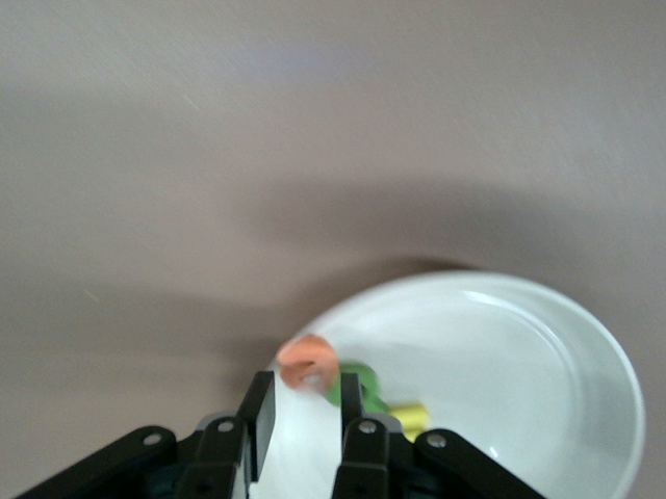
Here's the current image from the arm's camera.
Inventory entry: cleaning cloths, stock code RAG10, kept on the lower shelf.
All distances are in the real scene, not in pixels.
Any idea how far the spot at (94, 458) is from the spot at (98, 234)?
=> ~4.5 inches
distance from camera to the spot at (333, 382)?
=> ~6.3 inches
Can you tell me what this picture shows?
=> A black two-fingered gripper is reaching over a white plate holding small orange, green and yellow items, on a plain greyish-beige surface.
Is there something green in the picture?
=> Yes, there is a green item near the gripper.
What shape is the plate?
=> The plate is round.
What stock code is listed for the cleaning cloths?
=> The stock code listed is RAG10.
